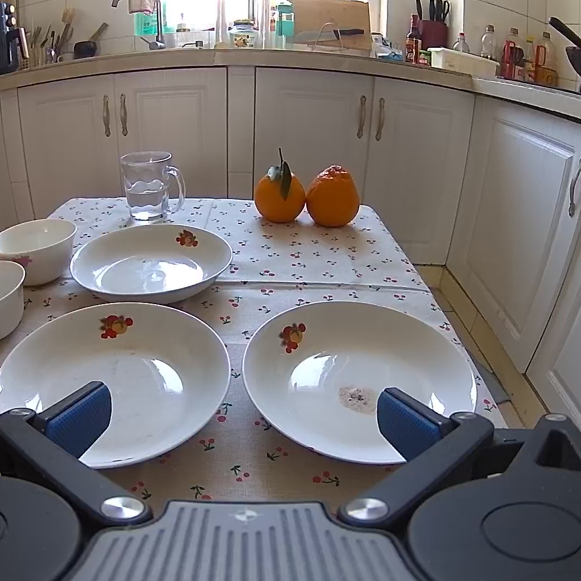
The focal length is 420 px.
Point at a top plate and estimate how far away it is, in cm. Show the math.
Pixel: (147, 263)
Opposite edges: (71, 264), (229, 264)
Size in the image = 229 − 71 = 158 px
True size ≈ 17.9 cm
Depth = focal length × true size ÷ size in the image = 420 × 17.9 ÷ 158 = 47.6 cm
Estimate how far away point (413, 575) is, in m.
0.042
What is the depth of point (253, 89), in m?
1.182
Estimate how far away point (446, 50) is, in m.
1.094
